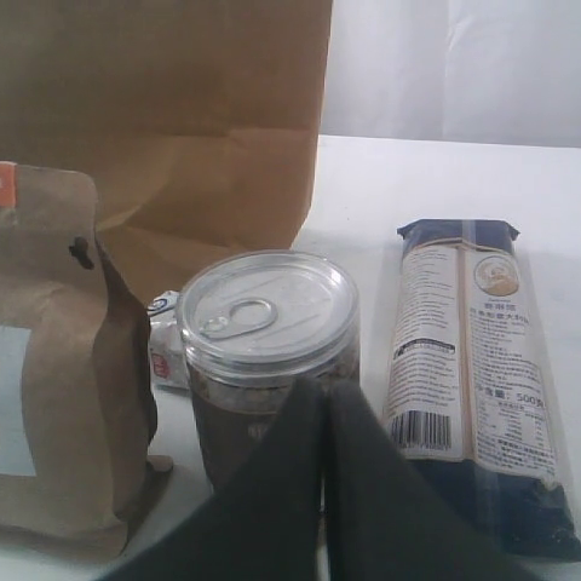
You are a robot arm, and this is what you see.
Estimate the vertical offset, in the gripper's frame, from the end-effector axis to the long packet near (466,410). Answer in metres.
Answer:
Down by 0.11 metres.
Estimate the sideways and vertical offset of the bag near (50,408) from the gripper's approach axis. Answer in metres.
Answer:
Left by 0.11 metres and down by 0.07 metres.
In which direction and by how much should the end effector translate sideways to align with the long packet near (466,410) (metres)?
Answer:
Right by 0.08 metres.
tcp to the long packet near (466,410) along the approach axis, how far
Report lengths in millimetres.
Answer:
Approximately 172 millimetres.
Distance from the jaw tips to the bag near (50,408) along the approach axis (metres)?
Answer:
Approximately 0.11 metres.
